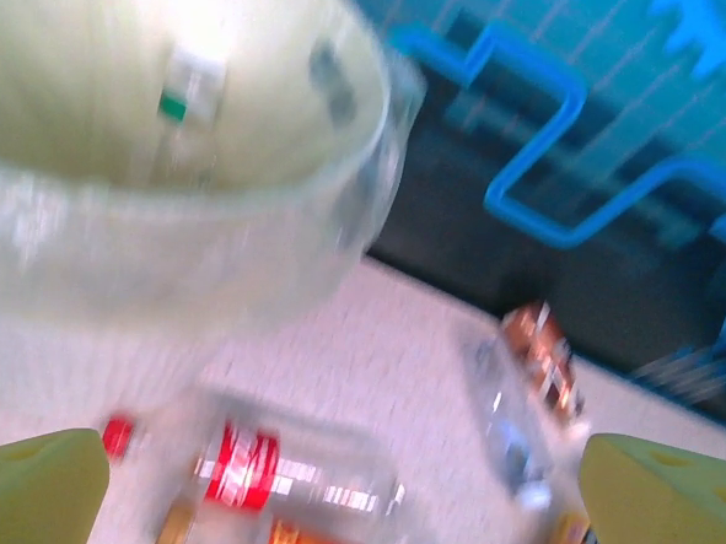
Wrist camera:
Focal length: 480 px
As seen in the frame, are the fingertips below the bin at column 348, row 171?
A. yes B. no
A
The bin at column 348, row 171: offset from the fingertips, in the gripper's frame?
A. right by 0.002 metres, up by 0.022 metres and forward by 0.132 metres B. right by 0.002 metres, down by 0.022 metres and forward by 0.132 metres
A
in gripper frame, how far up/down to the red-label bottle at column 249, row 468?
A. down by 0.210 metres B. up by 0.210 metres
A
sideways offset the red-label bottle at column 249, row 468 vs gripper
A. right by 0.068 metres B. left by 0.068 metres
B
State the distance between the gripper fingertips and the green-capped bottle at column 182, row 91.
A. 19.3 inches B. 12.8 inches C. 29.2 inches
B
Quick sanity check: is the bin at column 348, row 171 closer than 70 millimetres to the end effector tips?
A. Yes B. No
B
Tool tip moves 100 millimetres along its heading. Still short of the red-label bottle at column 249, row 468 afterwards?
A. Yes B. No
A
